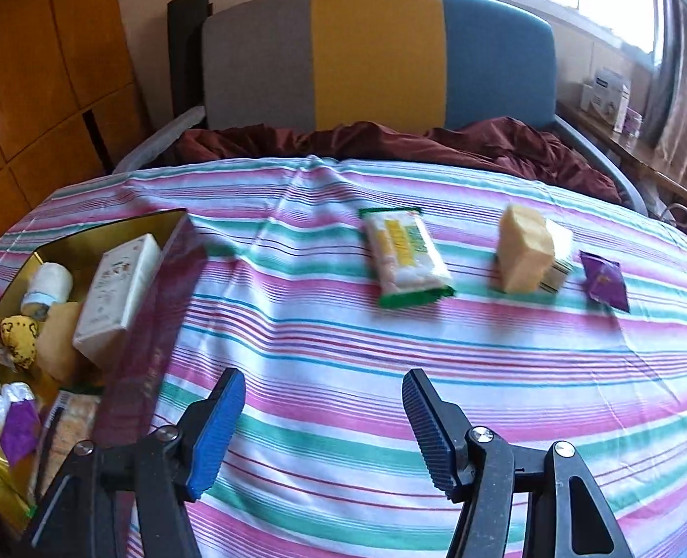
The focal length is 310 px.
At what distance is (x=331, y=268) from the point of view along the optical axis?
243mm

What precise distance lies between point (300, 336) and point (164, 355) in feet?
0.319

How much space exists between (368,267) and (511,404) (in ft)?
0.484

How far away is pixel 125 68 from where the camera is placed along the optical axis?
2.732 ft

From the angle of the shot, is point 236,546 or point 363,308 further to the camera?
point 363,308

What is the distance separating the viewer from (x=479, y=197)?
325 millimetres

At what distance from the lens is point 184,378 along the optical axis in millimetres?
175

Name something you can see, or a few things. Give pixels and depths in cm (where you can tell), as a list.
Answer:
- yellow wrapped block [522, 254]: 19.6 cm
- small purple foil packet [604, 281]
- pink-and-green striped tabletop [374, 367]: 18.3 cm
- green-edged white snack packet [404, 256]: 22.5 cm

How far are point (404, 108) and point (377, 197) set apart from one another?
2.034 ft

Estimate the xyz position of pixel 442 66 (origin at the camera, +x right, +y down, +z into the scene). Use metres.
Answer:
(0.287, -0.595, 0.668)

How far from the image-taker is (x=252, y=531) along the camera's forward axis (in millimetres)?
112

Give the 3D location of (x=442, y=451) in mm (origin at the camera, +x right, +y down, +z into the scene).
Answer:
(28, 47, 71)

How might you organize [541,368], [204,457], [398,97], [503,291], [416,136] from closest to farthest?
[204,457], [541,368], [503,291], [416,136], [398,97]

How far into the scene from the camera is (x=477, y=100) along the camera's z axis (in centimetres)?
70.8

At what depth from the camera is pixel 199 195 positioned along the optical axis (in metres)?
0.348

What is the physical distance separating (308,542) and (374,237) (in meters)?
0.219

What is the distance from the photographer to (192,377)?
176 millimetres

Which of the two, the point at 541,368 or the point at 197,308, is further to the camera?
the point at 197,308
